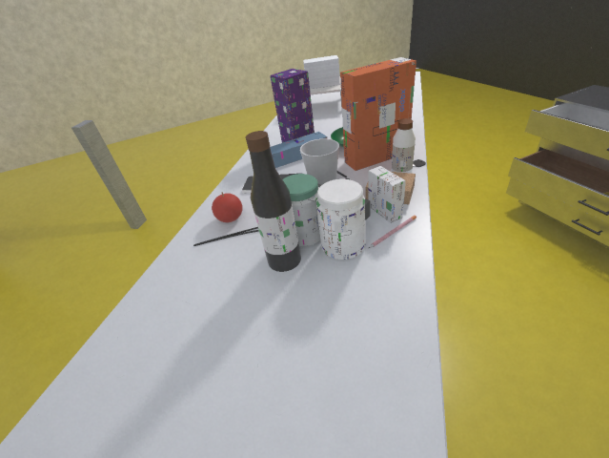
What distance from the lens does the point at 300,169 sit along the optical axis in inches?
32.26

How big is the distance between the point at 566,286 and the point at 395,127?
4.274 ft

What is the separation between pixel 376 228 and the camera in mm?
602

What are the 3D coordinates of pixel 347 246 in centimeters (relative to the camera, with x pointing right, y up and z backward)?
(7.1, -2.9, -52.3)

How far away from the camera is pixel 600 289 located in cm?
141.9

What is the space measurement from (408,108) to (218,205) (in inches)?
19.05

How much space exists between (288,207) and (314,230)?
102 millimetres

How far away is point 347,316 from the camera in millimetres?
460

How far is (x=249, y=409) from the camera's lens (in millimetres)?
376

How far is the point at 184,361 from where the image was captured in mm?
436

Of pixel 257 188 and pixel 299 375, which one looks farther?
pixel 257 188

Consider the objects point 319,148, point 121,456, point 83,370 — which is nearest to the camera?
point 121,456

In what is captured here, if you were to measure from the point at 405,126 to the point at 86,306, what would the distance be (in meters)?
1.86

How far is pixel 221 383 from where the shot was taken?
0.41 metres

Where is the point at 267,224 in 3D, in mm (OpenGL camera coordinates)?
(-56, 7, -481)

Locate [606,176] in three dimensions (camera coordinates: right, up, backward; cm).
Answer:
(148.5, 26.1, -156.6)

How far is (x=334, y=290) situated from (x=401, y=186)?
22.4 centimetres

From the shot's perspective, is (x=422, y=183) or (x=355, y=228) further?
(x=422, y=183)

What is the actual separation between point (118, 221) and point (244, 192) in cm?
200.9

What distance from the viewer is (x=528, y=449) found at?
3.310ft

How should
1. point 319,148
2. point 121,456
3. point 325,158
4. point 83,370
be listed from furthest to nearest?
point 319,148, point 325,158, point 83,370, point 121,456

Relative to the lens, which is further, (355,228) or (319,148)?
(319,148)

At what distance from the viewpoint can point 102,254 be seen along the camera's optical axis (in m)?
2.07
